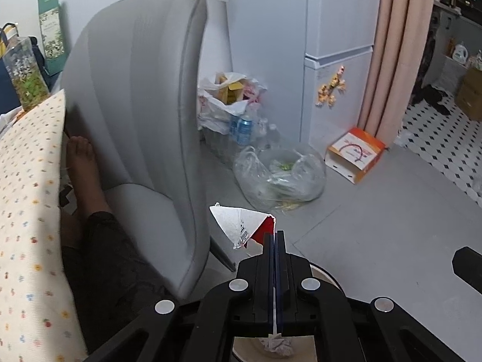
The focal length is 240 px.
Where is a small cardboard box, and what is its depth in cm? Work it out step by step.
Location: (352, 156)
Edge pixels: (336, 141), (373, 166)
Apparent size = sqrt((373 - 336)^2 + (166 - 141)^2) = 45 px
True size ≈ 22.0 cm
Depth = focal length * true size / apparent size = 240 * 22.0 / 45 = 117.3 cm
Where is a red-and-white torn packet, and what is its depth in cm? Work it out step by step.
Location: (242, 225)
Edge pixels: (236, 249), (244, 209)
Apparent size = sqrt((244 - 236)^2 + (249 - 209)^2) = 41 px
True size ≈ 2.7 cm
Depth = focal length * true size / apparent size = 240 * 2.7 / 41 = 15.8 cm
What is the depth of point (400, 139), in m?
1.343
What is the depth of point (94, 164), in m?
0.477
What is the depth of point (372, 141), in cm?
115.3
